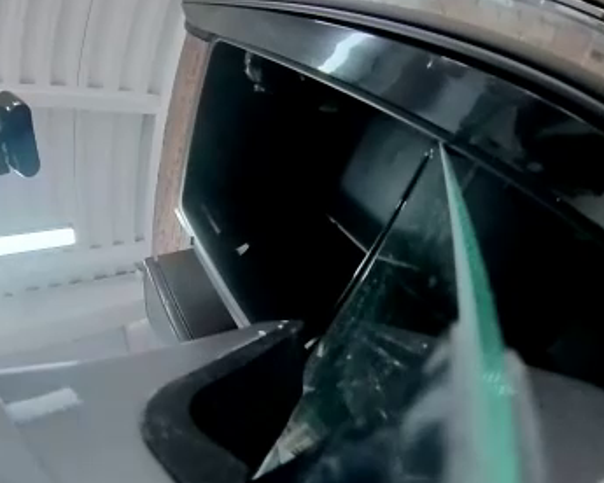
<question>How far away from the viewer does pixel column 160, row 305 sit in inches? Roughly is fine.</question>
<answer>about 29 inches</answer>
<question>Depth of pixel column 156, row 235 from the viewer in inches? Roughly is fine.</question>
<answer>about 81 inches</answer>
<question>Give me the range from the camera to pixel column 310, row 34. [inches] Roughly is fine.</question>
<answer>about 5 inches</answer>
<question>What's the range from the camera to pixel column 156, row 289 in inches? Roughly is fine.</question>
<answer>about 29 inches</answer>
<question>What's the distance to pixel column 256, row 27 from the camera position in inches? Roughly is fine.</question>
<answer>about 7 inches</answer>
